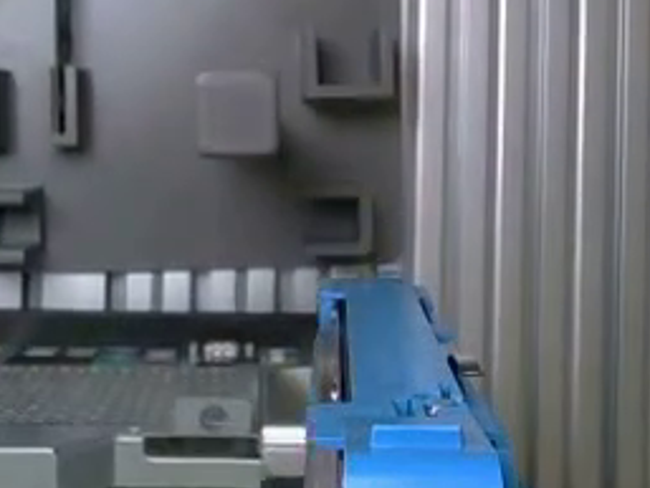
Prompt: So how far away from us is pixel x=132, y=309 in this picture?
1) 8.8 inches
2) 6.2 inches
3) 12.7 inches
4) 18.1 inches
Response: 4) 18.1 inches

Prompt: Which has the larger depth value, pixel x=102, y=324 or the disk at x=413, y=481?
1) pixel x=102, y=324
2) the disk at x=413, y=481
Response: 1) pixel x=102, y=324

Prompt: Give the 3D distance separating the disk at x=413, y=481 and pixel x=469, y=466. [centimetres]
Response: 0.7 centimetres

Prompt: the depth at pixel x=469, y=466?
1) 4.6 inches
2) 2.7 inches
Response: 1) 4.6 inches

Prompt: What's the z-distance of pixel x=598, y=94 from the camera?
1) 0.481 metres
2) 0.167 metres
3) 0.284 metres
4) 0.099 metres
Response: 1) 0.481 metres

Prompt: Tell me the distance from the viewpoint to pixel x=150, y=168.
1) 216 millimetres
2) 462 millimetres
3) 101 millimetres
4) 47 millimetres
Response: 2) 462 millimetres

